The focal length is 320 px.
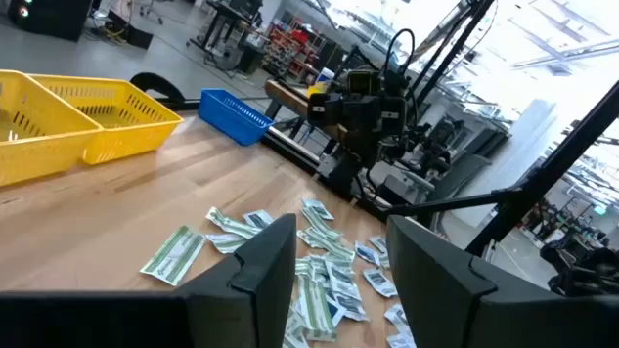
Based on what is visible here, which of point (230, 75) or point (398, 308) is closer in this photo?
point (398, 308)

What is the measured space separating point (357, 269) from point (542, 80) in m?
4.471

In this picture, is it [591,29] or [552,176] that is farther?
[591,29]

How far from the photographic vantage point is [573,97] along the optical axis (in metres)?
3.479

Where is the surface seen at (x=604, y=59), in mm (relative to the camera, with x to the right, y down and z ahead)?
(3228, -1256, 3410)

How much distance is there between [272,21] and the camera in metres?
4.166

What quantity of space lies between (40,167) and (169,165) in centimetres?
16.6

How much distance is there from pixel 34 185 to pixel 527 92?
15.508 ft

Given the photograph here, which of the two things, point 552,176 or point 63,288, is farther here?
point 552,176

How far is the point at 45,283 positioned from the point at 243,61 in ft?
14.413

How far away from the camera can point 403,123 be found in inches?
21.64

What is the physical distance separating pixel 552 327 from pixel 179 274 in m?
0.313

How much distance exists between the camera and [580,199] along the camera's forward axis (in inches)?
139.46

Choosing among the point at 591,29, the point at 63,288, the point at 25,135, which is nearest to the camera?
the point at 63,288

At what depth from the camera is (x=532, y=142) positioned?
3.400 m

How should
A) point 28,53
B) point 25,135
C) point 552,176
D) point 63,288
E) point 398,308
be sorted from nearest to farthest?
point 63,288 → point 25,135 → point 398,308 → point 552,176 → point 28,53

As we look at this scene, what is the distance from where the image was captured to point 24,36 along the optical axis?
7.815 feet

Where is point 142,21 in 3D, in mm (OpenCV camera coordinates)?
(-2359, -2159, 4478)

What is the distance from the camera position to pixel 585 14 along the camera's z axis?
3336 millimetres

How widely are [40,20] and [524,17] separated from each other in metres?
4.823

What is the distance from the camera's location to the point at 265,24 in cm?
419.0

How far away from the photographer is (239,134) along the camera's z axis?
66.0 cm

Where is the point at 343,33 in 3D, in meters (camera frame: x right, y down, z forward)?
(0.432, -1.768, 3.996)
